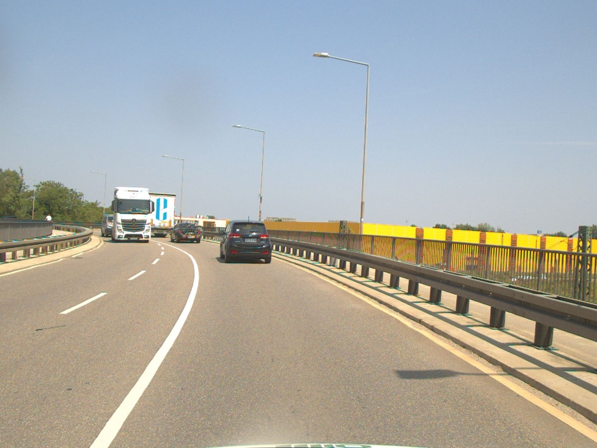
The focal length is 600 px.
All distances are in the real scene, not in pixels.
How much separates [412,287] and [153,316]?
5.63 meters

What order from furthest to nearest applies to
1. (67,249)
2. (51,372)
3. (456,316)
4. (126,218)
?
1. (126,218)
2. (67,249)
3. (456,316)
4. (51,372)

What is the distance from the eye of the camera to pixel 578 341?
7.69m

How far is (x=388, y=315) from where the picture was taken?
9995 mm

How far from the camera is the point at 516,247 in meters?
13.9

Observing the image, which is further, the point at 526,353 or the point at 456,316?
the point at 456,316

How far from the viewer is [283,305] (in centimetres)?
1103

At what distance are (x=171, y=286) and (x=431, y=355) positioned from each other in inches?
324

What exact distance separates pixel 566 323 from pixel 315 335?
3.19m

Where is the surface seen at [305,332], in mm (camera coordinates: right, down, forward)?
(90, 1450, 8499)

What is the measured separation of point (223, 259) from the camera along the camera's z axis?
77.7ft

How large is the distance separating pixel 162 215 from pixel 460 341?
164 feet

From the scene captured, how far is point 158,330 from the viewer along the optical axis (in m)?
8.43

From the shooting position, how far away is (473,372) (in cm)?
634

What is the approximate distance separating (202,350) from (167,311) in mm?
3198

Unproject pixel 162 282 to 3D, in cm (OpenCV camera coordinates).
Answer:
(-334, 136, 1474)

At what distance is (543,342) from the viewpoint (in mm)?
7399

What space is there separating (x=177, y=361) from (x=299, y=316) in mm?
3479

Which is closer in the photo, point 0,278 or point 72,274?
point 0,278

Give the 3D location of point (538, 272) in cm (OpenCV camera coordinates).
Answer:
(514, 99, 1298)

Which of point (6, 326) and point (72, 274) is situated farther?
point (72, 274)

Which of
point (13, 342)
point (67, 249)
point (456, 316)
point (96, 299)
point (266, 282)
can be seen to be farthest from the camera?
point (67, 249)

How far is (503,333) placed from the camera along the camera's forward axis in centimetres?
810
